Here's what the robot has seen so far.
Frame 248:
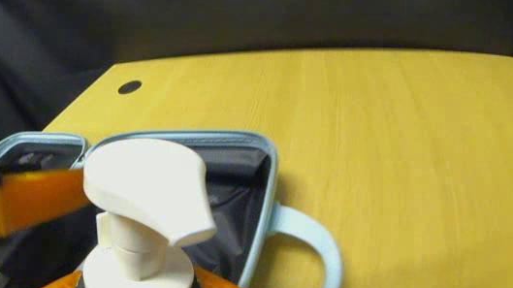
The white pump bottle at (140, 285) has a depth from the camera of four inches.
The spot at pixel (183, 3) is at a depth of twenty-two inches.
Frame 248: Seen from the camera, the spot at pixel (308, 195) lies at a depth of fourteen inches.
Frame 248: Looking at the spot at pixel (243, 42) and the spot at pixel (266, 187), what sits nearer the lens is the spot at pixel (266, 187).
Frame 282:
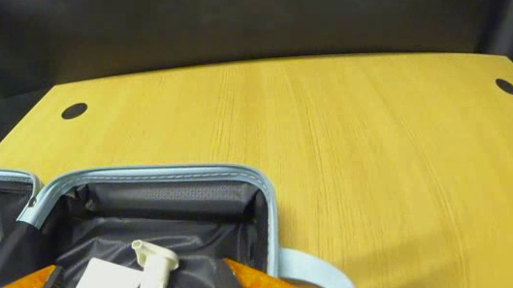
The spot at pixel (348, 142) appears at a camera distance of sixteen inches.
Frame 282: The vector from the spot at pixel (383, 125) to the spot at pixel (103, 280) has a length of sixteen inches.
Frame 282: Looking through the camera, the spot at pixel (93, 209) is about twelve inches away.
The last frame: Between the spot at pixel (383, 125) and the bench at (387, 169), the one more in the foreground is the bench at (387, 169).
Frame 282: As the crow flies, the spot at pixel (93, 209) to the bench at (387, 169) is fourteen inches.
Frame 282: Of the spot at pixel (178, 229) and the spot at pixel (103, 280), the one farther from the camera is the spot at pixel (178, 229).
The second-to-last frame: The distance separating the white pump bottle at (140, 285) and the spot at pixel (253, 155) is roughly ten inches.
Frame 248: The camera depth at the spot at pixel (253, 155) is thirteen inches.
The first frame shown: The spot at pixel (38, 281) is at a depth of nine inches.
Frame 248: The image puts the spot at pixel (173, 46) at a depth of twenty-six inches.
